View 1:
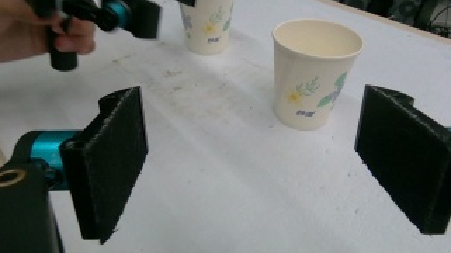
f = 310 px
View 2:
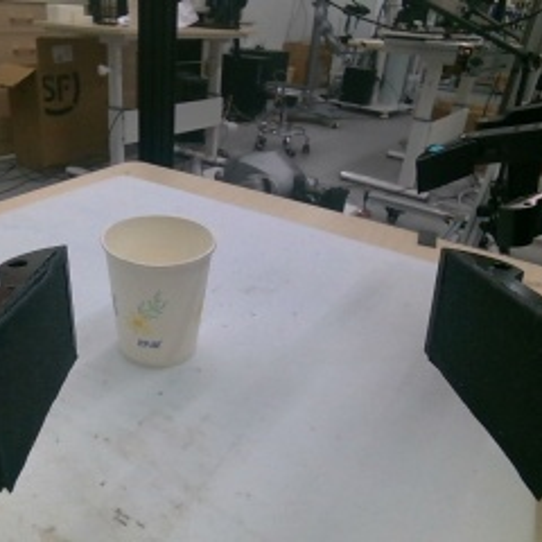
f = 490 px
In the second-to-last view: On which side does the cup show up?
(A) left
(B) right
(B)
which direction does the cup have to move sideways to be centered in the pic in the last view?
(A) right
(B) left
(A)
